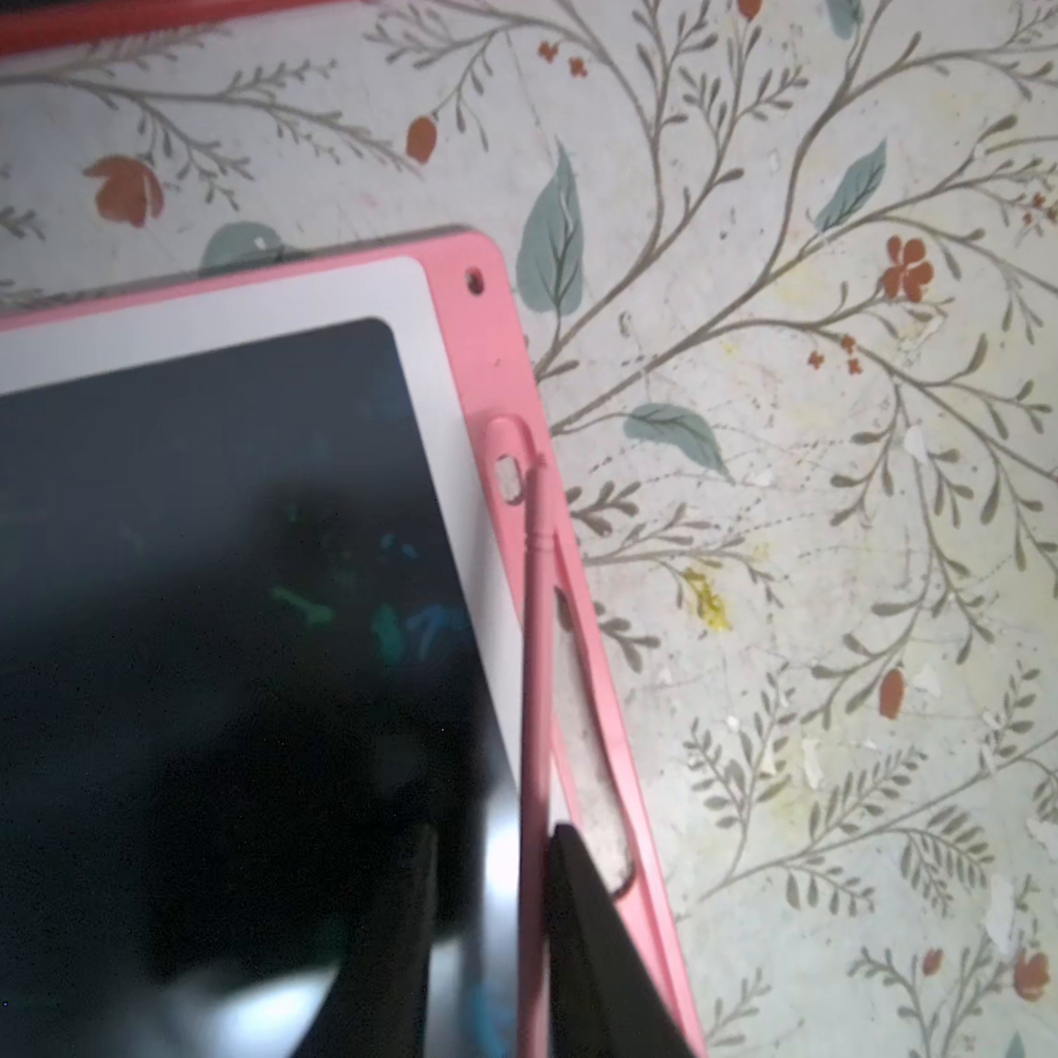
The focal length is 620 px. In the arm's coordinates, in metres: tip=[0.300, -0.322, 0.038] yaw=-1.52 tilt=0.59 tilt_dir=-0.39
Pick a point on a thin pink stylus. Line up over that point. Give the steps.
Thin pink stylus: pixel (538, 517)
Where the gripper would land: (462, 813)
Offset right in the picture ≈ 0.012 m
Offset up in the picture ≈ 0.049 m
Picture right, in the arm's axes = (cos(yaw), sin(yaw)) = (cos(-1.52), sin(-1.52)) = (0.051, -0.999)
Picture up, in the arm's axes = (-sin(yaw), cos(yaw)) = (0.999, 0.051)
Move = offset right × picture right + offset up × picture up = 0.012 × (0.051, -0.999) + 0.049 × (0.999, 0.051) = (0.050, -0.009) m
Goal = tip + move = (0.300, -0.322) + (0.050, -0.009) = (0.350, -0.331) m
Distance to move = √(0.050² + (-0.009)²) = 0.051 m
Already lined up (within 0.02 m)? 0.051 ≥ 0.02, so no
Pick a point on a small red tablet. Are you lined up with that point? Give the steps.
Small red tablet: pixel (12, 5)
Where the gripper would land: (462, 813)
Offset right in the picture ≈ -0.072 m
Offset up in the picture ≈ 0.122 m
Picture right, in the arm's axes = (cos(yaw), sin(yaw)) = (cos(-1.52), sin(-1.52)) = (0.051, -0.999)
Picture up, in the arm's axes = (-sin(yaw), cos(yaw)) = (0.999, 0.051)
Move = offset right × picture right + offset up × picture up = -0.072 × (0.051, -0.999) + 0.122 × (0.999, 0.051) = (0.118, 0.078) m
Goal = tip + move = (0.300, -0.322) + (0.118, 0.078) = (0.418, -0.244) m
Distance to move = √(0.118² + 0.078²) = 0.141 m
Lined up (within 0.02 m)? 0.141 ≥ 0.02, so no
